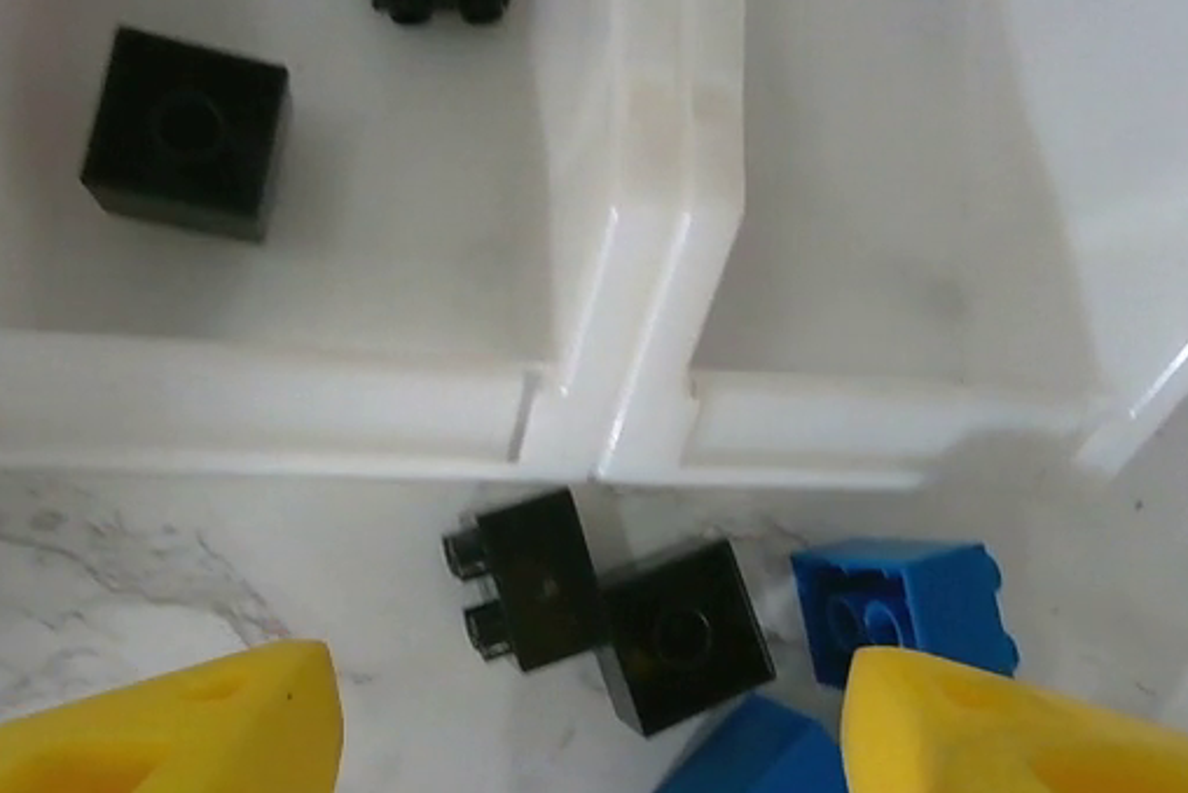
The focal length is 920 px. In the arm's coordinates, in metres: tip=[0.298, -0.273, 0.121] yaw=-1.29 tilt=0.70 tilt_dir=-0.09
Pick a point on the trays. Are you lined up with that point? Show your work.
Trays: pixel (634, 270)
Where the gripper would land, going straight down: (463, 608)
Offset right in the picture ~ 0.019 m
Offset up in the picture ~ 0.057 m
Picture right, in the arm's axes = (cos(yaw), sin(yaw)) = (cos(-1.29), sin(-1.29)) = (0.277, -0.961)
Picture up, in the arm's axes = (-sin(yaw), cos(yaw)) = (0.961, 0.277)
Move = offset right * picture right + offset up * picture up = 0.019 * (0.277, -0.961) + 0.057 * (0.961, 0.277) = (0.060, -0.002) m
Target = tip + move = (0.298, -0.273) + (0.060, -0.002) = (0.358, -0.275) m
Distance to move = sqrt(0.060**2 + (-0.002)**2) = 0.060 m
Lined up (within 0.02 m)? 0.060 >= 0.02, so no
